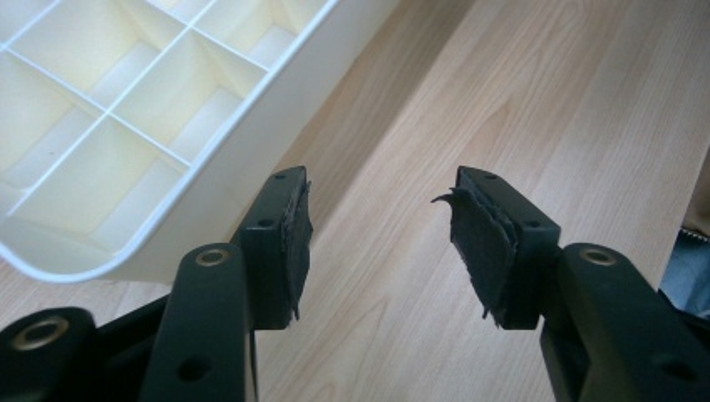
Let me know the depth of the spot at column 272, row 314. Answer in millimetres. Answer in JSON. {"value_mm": 82}
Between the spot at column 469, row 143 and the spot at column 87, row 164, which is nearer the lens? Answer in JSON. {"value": "spot at column 87, row 164"}
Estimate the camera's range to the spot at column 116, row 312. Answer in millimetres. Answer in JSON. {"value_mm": 182}
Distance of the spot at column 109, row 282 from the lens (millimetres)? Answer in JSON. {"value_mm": 186}
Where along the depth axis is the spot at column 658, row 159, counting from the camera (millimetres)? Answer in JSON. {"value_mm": 224}
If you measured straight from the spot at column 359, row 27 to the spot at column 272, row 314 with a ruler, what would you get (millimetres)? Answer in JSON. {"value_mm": 167}
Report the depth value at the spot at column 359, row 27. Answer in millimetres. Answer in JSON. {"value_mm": 196}
